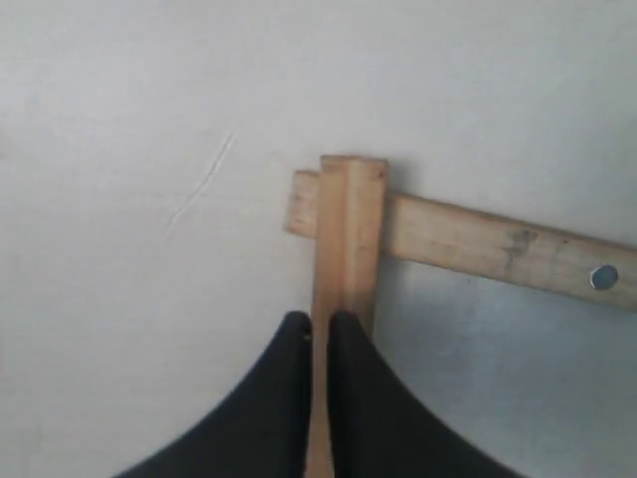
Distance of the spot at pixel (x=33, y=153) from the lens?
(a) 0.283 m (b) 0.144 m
b
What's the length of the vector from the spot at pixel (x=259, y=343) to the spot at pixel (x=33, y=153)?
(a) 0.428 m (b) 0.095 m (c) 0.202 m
b
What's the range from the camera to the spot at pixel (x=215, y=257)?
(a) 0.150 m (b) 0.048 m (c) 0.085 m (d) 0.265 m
a
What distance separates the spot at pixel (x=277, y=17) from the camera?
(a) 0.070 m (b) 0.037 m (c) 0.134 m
c
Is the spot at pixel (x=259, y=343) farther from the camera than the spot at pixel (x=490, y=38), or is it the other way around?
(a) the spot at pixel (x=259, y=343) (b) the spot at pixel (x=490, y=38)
b
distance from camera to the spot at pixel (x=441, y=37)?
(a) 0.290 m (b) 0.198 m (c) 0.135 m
c
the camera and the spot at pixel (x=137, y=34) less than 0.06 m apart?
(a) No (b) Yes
a
